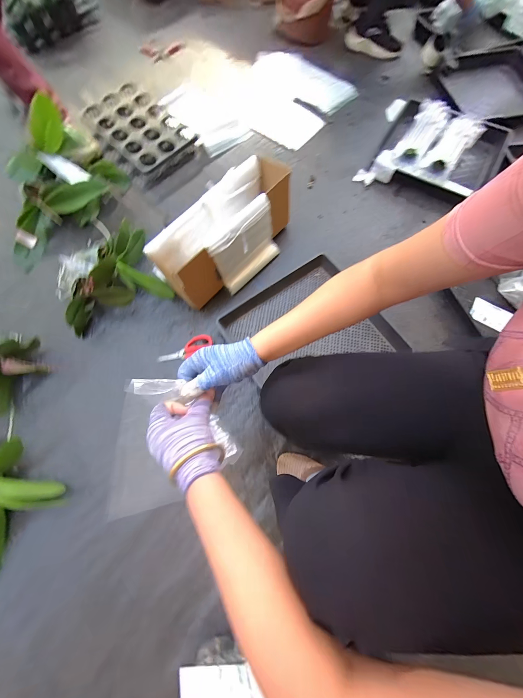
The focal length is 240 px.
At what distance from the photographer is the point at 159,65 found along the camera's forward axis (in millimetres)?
1171

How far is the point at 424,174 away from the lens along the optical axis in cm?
84.4

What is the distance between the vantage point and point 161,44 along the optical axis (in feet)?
4.215

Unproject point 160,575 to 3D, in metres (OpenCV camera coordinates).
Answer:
(-0.231, 0.518, 0.554)

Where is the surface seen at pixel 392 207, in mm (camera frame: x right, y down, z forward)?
(464, -501, 860)

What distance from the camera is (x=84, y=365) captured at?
750 millimetres

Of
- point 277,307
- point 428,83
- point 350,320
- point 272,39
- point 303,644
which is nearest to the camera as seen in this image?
point 303,644

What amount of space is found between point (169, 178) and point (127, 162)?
6.78 inches

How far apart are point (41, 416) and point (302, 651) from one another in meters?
0.820

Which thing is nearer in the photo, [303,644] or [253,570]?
[303,644]

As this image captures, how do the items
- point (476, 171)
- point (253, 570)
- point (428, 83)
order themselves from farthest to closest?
1. point (428, 83)
2. point (476, 171)
3. point (253, 570)

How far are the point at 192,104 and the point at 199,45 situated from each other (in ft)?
1.252

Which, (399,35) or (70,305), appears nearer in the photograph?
(70,305)

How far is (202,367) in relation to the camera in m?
0.364

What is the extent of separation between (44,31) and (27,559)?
219.5cm

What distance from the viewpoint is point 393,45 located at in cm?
108.4

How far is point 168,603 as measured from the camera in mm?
538

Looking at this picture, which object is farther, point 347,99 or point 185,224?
point 347,99

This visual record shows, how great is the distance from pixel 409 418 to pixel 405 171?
93.4cm

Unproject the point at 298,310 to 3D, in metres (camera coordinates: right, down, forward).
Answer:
(0.056, -0.057, 0.364)

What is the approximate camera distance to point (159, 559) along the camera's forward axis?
56.5cm

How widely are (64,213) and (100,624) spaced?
1.100 meters

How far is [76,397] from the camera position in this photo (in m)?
0.731
